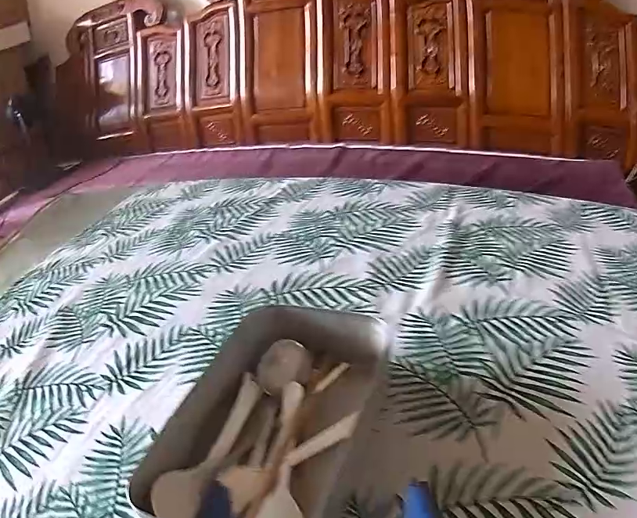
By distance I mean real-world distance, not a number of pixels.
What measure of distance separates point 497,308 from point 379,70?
108.5 centimetres

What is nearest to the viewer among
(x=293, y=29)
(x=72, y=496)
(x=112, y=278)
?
(x=72, y=496)

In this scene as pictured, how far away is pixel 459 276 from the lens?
51.4cm

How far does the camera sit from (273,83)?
148.6 centimetres

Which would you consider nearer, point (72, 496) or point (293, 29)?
point (72, 496)

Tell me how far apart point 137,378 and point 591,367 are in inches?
16.46

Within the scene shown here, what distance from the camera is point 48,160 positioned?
1.741m

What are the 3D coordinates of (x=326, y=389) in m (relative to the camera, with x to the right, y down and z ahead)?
(0.007, 0.105, 0.379)

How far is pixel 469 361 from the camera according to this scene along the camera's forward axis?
39.6 cm

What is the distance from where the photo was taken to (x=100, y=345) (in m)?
0.479

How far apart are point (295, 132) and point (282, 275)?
1.044 metres

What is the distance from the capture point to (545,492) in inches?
10.66

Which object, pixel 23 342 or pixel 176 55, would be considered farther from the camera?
pixel 176 55

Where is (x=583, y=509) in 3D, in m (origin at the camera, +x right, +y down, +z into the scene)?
(0.180, 0.156, 0.255)

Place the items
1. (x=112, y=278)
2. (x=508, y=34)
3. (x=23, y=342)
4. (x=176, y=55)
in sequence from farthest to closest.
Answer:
1. (x=176, y=55)
2. (x=508, y=34)
3. (x=112, y=278)
4. (x=23, y=342)

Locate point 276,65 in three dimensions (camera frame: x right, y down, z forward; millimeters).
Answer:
(-130, -631, 1465)

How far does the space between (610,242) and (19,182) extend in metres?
1.934

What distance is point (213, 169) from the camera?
1.364m

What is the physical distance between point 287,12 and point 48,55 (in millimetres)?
1178

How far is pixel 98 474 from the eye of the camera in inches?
12.82

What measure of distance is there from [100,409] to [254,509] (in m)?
0.204

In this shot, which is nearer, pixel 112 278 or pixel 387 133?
pixel 112 278

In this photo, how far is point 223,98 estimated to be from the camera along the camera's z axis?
5.120 ft
